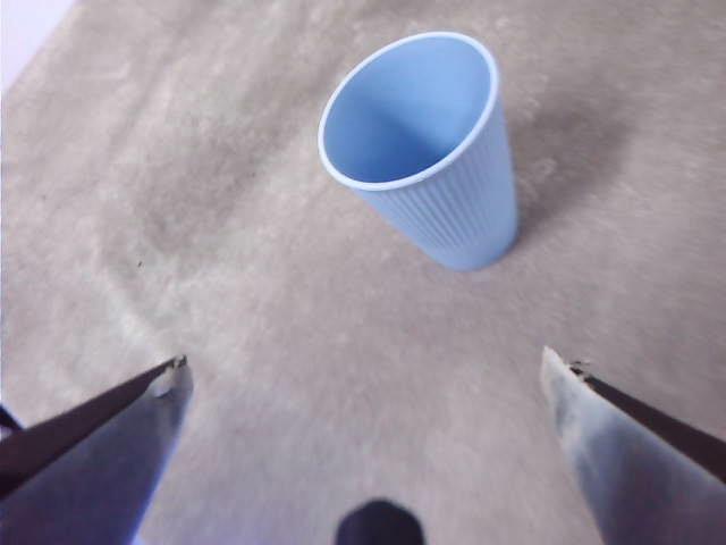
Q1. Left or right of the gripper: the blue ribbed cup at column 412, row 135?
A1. From what I can see, right.

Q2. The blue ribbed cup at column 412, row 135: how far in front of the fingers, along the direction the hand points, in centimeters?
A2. 15.5 centimeters more.

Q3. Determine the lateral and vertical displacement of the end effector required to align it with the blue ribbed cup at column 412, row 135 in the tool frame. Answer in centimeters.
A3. The gripper should go 2.1 centimeters to the right and 4.2 centimeters up.

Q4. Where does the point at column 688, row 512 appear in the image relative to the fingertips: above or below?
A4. In the image, the point at column 688, row 512 is below the fingertips.

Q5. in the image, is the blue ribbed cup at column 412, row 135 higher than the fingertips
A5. Yes.

